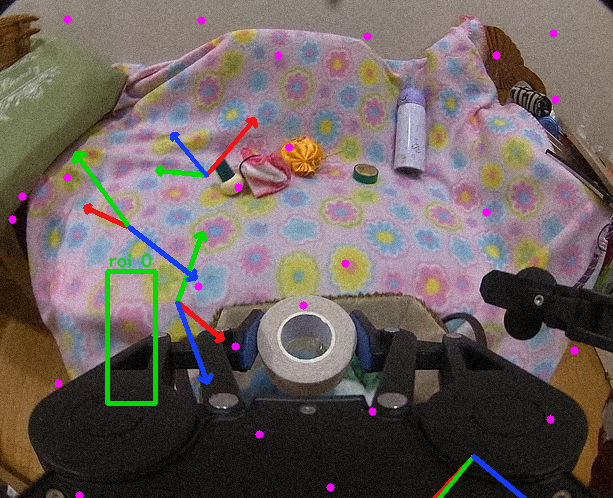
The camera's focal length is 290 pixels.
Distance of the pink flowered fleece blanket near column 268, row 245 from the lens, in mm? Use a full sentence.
The depth of the pink flowered fleece blanket near column 268, row 245 is 347 mm.
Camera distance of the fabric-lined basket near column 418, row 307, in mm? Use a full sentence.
From where the picture was taken, the fabric-lined basket near column 418, row 307 is about 303 mm away.
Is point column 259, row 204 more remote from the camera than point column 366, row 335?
yes
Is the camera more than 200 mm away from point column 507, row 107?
yes
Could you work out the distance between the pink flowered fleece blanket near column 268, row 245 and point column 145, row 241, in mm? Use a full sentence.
The Euclidean distance from the pink flowered fleece blanket near column 268, row 245 to point column 145, row 241 measures 166 mm.
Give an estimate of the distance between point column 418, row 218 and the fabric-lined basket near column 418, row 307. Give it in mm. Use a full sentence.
The straight-line distance between point column 418, row 218 and the fabric-lined basket near column 418, row 307 is 189 mm.
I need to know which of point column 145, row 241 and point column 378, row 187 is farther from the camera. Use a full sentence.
Between point column 145, row 241 and point column 378, row 187, the object deeper in the scene is point column 378, row 187.
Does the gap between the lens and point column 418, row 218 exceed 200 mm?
yes
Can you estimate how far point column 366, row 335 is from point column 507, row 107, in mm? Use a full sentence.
Between point column 507, row 107 and point column 366, row 335, the distance is 602 mm.
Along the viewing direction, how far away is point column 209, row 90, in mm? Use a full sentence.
Measured from the camera, point column 209, row 90 is 476 mm away.
